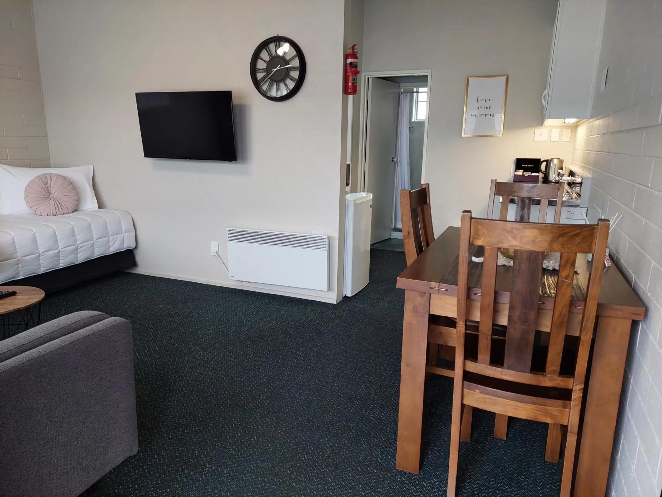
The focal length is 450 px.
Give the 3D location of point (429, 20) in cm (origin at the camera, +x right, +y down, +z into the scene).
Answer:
(100, -231, 459)

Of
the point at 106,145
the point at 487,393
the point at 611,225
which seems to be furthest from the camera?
the point at 106,145

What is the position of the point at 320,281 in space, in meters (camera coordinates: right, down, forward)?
(-0.08, 0.26, 3.60)

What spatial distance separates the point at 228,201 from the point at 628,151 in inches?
115

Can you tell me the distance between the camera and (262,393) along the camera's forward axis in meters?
2.38

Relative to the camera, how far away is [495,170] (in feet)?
15.1

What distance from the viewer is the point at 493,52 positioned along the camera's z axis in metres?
4.41

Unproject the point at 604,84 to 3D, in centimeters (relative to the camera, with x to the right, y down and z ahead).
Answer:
(162, -97, 268)

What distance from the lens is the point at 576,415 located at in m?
1.46

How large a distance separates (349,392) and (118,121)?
3.32 meters

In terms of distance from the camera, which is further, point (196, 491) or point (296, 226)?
point (296, 226)

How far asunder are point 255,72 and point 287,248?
1402 millimetres

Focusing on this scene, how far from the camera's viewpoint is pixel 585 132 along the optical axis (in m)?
3.49

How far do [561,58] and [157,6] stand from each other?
3.19 meters

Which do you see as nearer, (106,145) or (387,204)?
(106,145)

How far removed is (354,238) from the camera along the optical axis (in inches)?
147

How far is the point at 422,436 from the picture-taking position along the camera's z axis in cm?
204

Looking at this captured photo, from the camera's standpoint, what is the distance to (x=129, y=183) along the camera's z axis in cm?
426

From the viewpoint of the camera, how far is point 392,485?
174 cm

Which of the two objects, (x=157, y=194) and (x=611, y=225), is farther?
(x=157, y=194)

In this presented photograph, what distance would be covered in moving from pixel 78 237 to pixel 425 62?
3.72 metres

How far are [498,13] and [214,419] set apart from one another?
170 inches

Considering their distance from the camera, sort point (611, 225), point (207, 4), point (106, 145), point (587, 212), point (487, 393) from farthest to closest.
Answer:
1. point (106, 145)
2. point (207, 4)
3. point (587, 212)
4. point (611, 225)
5. point (487, 393)
